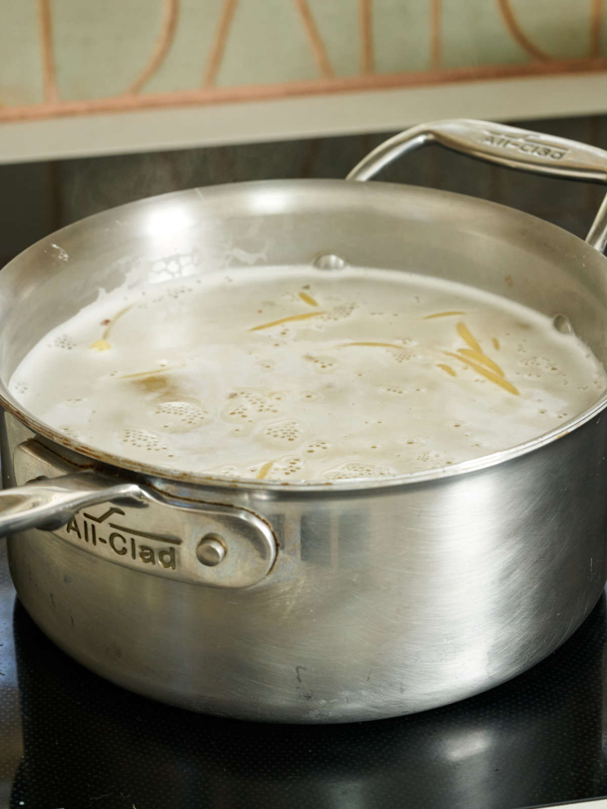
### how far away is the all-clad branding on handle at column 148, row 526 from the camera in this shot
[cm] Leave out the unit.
60.6

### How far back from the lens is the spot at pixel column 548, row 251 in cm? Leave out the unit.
80.6

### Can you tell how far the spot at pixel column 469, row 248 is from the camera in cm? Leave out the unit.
86.2

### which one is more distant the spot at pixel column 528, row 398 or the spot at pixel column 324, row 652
spot at pixel column 528, row 398

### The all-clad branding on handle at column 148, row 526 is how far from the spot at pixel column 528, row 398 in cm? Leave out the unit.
22.4

